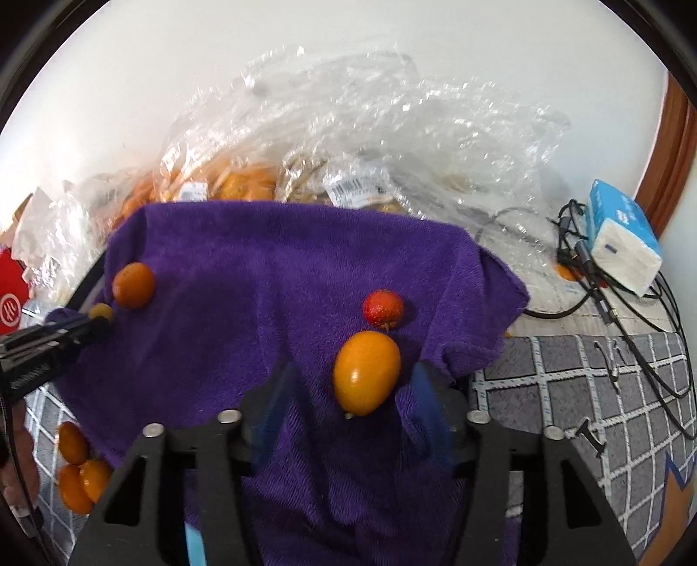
From the look of it, the point at <575, 305> is 16 centimeters from the camera.
The distance between the camera and the point at <358, 207> comes out to 20 centimeters.
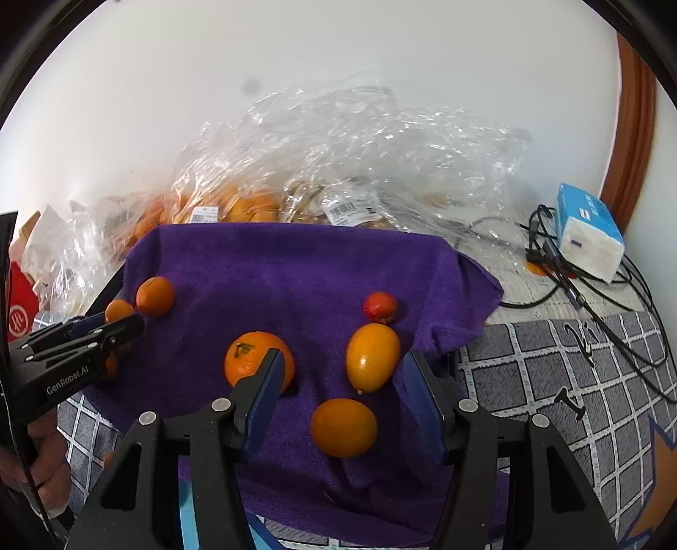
From the look of it, the point at <506, 301> is 19 centimeters from the camera.
The distance between the camera and the point at <188, 402> comes out to 14 centimeters.
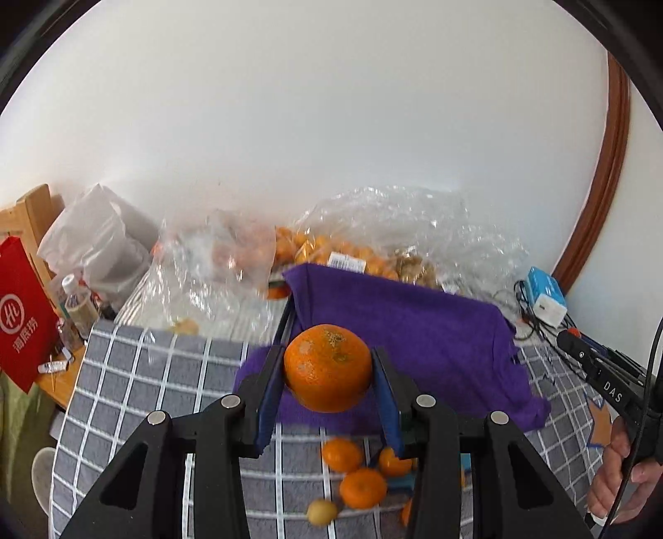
From the look of it, the point at <204, 253> is 31 centimeters from the camera.
The distance between the camera and the point at <227, 247> comes out to 32 centimeters.
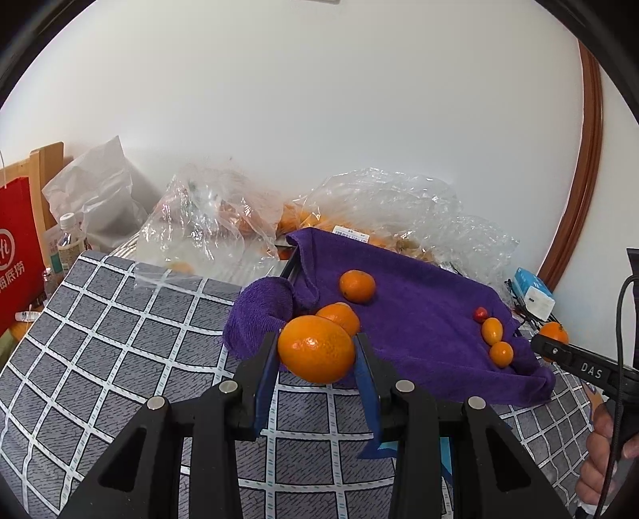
From the look of it, the point at <506, 405> is 17 centimeters from the camera.
The distance between the camera and the point at <393, 399> comes out to 7 centimeters.
